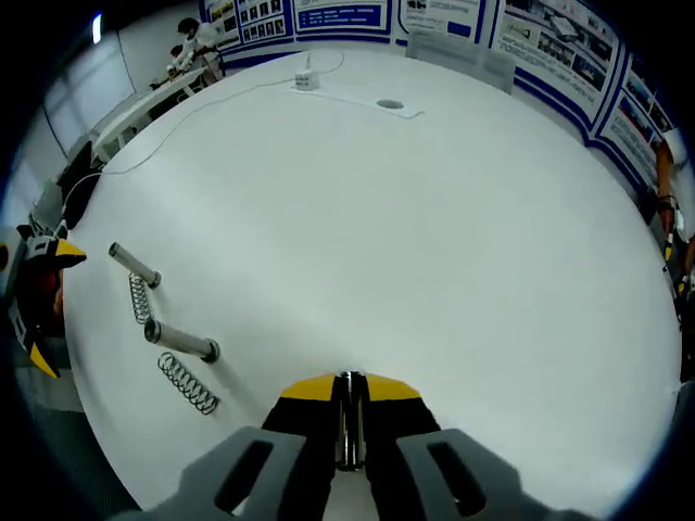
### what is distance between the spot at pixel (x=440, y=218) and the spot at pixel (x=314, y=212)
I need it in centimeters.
10.3 centimeters

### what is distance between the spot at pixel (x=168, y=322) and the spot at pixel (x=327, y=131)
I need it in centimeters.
25.8 centimeters

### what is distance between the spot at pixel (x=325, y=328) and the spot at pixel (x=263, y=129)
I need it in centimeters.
27.1 centimeters

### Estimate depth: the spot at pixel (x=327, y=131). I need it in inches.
9.4 inches

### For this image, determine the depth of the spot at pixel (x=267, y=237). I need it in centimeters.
16.7 centimeters

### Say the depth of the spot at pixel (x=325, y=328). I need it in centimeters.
13.5 centimeters

